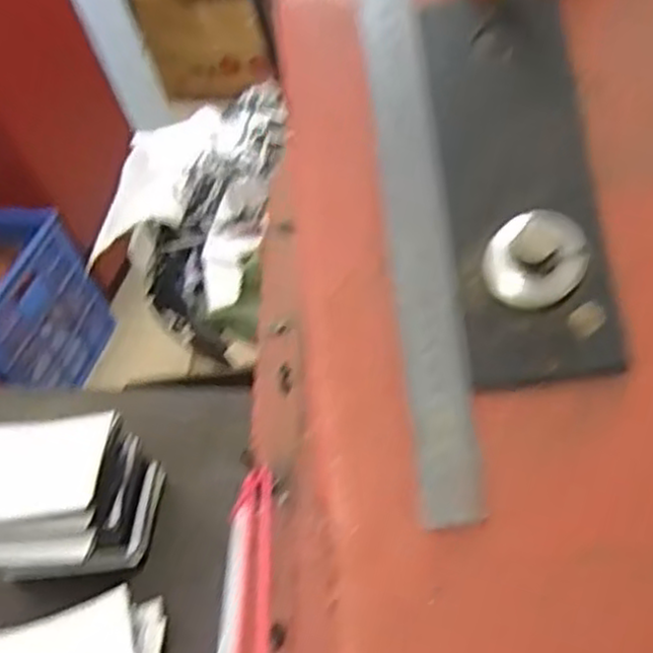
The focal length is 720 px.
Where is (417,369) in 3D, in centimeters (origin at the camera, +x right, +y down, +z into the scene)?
(4.0, 1.9, 30.7)

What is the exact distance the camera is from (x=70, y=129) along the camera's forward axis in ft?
7.12

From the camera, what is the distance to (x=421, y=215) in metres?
0.33

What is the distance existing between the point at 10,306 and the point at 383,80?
180.6cm

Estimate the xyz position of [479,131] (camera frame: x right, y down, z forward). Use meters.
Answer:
(0.074, -0.090, 0.348)

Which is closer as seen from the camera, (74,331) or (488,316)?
(488,316)

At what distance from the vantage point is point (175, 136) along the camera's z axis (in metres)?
1.26

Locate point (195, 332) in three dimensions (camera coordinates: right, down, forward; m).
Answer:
(-0.229, 0.020, 1.399)

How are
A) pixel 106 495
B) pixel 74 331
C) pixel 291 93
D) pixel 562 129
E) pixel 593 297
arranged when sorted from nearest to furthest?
pixel 593 297
pixel 562 129
pixel 291 93
pixel 106 495
pixel 74 331

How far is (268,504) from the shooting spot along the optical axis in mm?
452

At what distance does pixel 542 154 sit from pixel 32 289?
190.3 centimetres

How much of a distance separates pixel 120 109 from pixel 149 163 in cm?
112.6

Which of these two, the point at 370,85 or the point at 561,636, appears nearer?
the point at 561,636

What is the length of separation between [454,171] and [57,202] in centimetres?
208.3

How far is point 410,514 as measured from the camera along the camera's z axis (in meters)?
0.29

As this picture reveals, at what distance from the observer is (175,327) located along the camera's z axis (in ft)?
4.61

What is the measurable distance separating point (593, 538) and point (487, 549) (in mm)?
45

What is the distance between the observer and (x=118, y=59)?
2311 millimetres

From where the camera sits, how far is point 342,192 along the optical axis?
351 millimetres

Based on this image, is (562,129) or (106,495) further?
(106,495)

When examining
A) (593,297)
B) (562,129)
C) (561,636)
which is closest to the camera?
(561,636)

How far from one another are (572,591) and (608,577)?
1.6 cm

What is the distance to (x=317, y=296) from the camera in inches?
13.93
